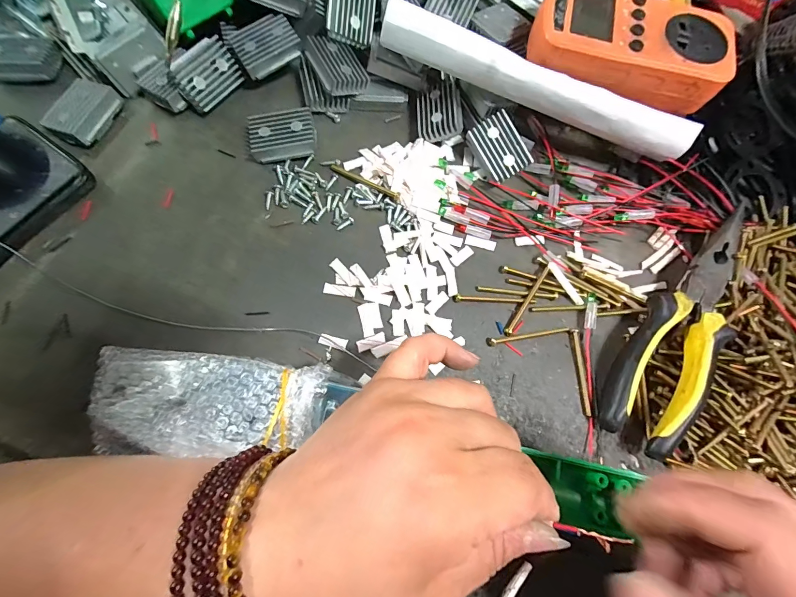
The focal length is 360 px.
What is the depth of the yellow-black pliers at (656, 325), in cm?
23.6
